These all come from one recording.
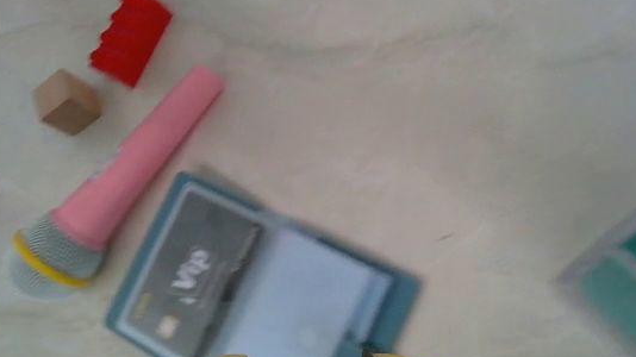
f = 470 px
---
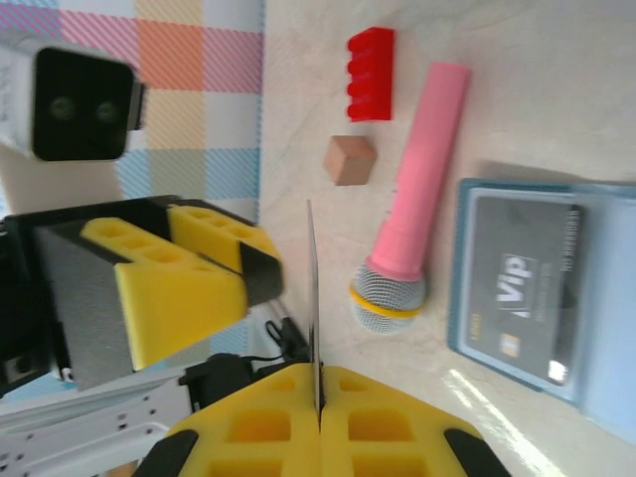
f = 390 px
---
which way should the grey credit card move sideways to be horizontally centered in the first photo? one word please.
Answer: Right.
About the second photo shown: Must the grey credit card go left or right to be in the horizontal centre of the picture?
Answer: Left.
